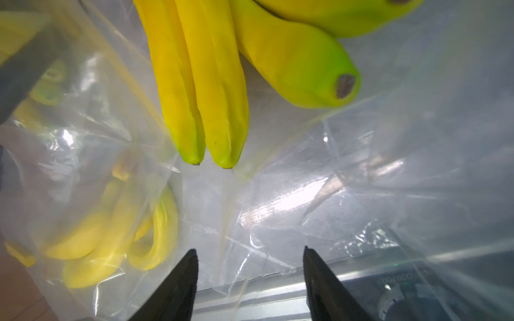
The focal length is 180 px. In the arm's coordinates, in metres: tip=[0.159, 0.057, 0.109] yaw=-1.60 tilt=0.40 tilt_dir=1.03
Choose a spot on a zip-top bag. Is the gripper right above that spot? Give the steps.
Zip-top bag: pixel (306, 180)
Where the gripper would land: (286, 183)
Gap right in the image ≈ 0.020 m
Gap up in the image ≈ 0.006 m
Image right, in the arm's axes = (cos(yaw), sin(yaw)) = (cos(-1.60), sin(-1.60)) = (-0.029, -1.000)
Image up, in the arm's axes = (-sin(yaw), cos(yaw)) = (1.000, -0.029)
Move = gap right × image right + gap up × image up = 0.020 × (-0.029, -1.000) + 0.006 × (1.000, -0.029) = (0.005, -0.020) m
New position = tip + move = (0.159, 0.057) + (0.005, -0.020) = (0.164, 0.037) m
Length of the move = √(0.005² + (-0.020)²) = 0.021 m
Lined up (within 0.02 m)? 0.021 ≥ 0.02, so no
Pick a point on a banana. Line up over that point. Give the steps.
Banana: pixel (211, 83)
Where the gripper would land: (286, 183)
Gap right in the image ≈ -0.036 m
Gap up in the image ≈ 0.085 m
Image right, in the arm's axes = (cos(yaw), sin(yaw)) = (cos(-1.60), sin(-1.60)) = (-0.029, -1.000)
Image up, in the arm's axes = (-sin(yaw), cos(yaw)) = (1.000, -0.029)
Move = gap right × image right + gap up × image up = -0.036 × (-0.029, -1.000) + 0.085 × (1.000, -0.029) = (0.086, 0.034) m
New position = tip + move = (0.159, 0.057) + (0.086, 0.034) = (0.245, 0.091) m
Length of the move = √(0.086² + 0.034²) = 0.092 m
Lined up to begin with (within 0.02 m)? 0.092 ≥ 0.02, so no
